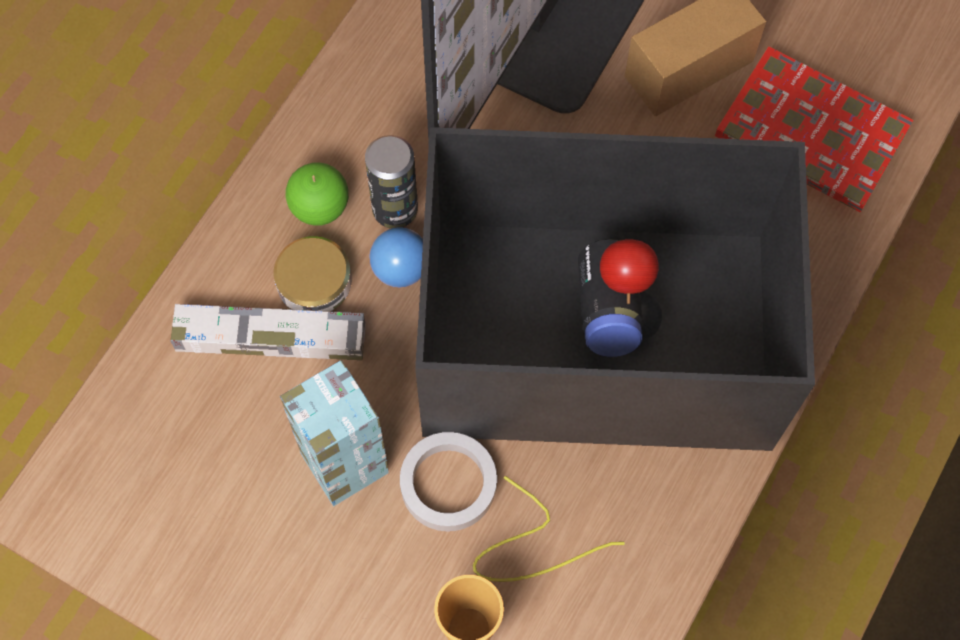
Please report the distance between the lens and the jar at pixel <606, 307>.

158 centimeters

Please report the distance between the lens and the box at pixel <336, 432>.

145 centimeters

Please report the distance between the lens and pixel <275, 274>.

169 centimeters

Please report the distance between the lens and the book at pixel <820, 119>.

178 centimeters

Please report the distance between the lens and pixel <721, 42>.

173 centimeters

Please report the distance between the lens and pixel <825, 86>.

179 centimeters

